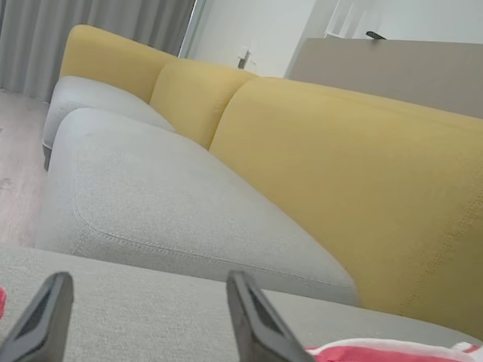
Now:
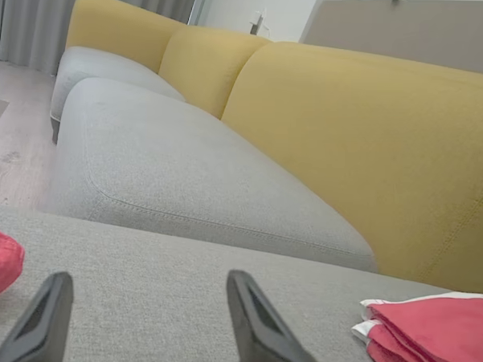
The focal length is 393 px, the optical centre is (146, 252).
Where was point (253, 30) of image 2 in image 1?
[241, 64]
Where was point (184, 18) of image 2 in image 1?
[175, 49]
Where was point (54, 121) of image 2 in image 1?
[46, 149]
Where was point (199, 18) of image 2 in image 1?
[190, 49]
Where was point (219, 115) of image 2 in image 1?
[207, 146]
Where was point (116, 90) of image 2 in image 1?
[106, 121]
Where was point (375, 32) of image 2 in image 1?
[356, 69]
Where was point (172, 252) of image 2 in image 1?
[153, 289]
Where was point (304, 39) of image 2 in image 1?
[289, 74]
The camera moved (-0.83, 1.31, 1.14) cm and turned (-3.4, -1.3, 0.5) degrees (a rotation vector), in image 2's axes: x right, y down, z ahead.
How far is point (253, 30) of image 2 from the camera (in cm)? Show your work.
In image 1: (241, 64)
Lens distortion: small
With the camera's turn undone = (241, 64) rotated by (3.4, 1.3, -0.5) degrees = (252, 32)
Shift in y = 32 − 30 = 2 px, too small to triangulate
Depth ≈ 209.7 cm
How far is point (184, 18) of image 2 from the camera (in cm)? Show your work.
In image 1: (175, 49)
Lens distortion: small
With the camera's turn undone = (175, 49) rotated by (3.4, 1.3, -0.5) degrees = (183, 18)
Shift in x = 183 − 184 = -1 px, too small to triangulate
Depth ≈ 323.8 cm
